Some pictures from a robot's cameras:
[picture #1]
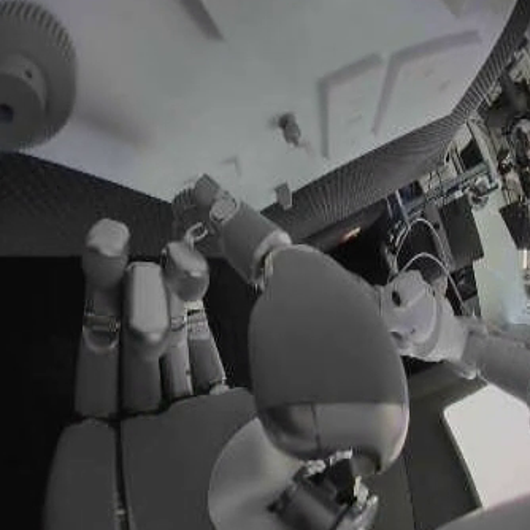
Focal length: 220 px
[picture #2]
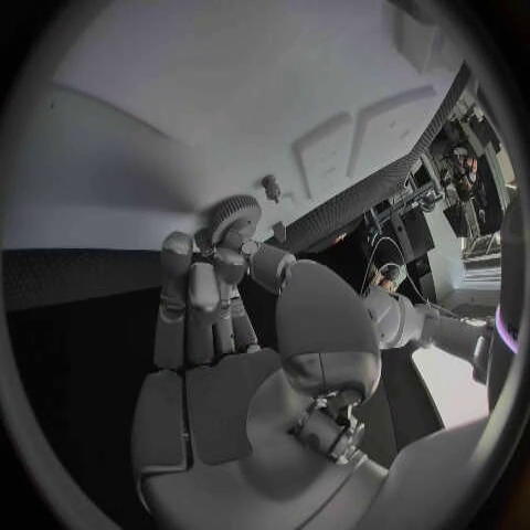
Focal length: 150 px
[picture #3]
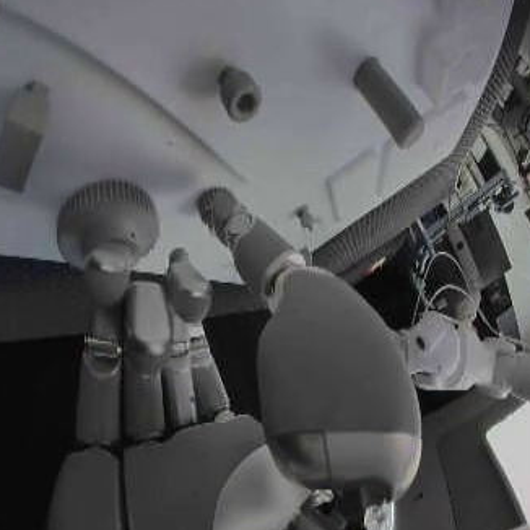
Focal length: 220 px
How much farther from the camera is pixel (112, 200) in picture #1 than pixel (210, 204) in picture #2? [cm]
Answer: 2.8 cm.
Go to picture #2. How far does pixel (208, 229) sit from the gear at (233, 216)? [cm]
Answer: 4.1 cm.
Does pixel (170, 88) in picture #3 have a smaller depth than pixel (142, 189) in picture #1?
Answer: Yes.
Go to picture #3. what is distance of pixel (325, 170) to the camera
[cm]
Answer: 17.8 cm.
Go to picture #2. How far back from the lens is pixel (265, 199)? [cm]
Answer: 15.9 cm.
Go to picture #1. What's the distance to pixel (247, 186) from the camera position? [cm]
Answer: 23.9 cm.
